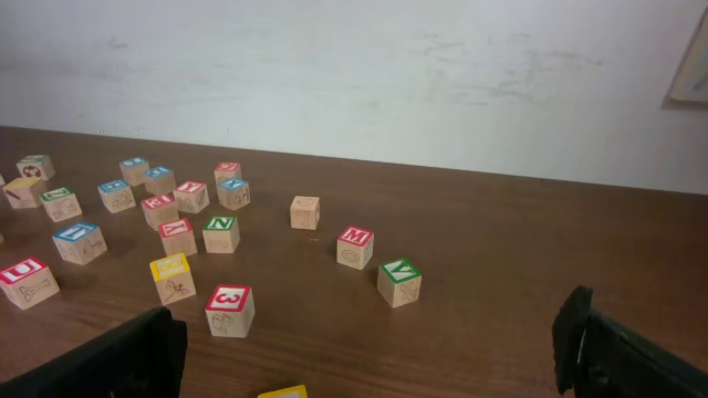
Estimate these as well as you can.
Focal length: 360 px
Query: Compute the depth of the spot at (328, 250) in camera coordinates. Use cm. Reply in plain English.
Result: The distance from the camera to the spot at (328, 250) is 40.7cm.
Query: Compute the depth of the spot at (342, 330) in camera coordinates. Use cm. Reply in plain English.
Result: The distance from the camera to the spot at (342, 330) is 31.0cm.
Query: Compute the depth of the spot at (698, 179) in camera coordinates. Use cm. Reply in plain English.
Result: The distance from the camera to the spot at (698, 179) is 54.7cm.
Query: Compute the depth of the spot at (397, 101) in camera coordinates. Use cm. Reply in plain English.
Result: The distance from the camera to the spot at (397, 101) is 57.7cm.
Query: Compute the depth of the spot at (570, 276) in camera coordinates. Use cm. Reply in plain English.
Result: The distance from the camera to the spot at (570, 276) is 37.8cm.
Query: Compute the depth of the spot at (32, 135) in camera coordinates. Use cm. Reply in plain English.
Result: The distance from the camera to the spot at (32, 135) is 70.7cm.
